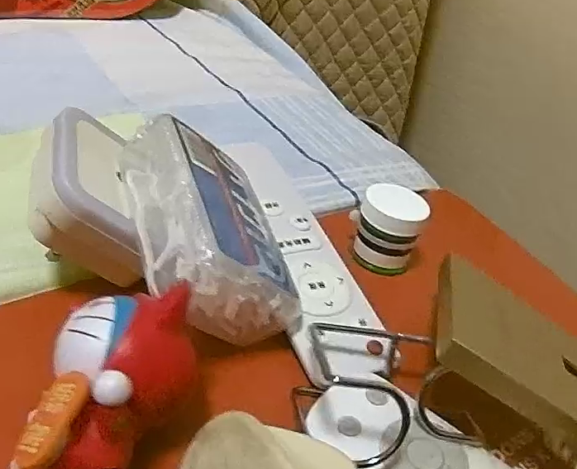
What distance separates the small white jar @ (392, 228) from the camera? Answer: 27.5 centimeters
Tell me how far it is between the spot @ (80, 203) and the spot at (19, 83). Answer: 22.1 centimeters
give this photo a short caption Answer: assorted household items on a cluttered orange surface
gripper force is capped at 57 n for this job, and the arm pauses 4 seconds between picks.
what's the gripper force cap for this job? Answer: 57 n
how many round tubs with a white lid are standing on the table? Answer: there's just one.
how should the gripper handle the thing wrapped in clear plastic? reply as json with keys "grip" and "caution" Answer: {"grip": "close gently around the sides of the package", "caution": "the loose wrap may slip or snag on things nearby"}
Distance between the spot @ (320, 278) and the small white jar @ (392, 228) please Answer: 4.4 centimeters
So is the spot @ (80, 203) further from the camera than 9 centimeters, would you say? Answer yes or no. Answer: yes
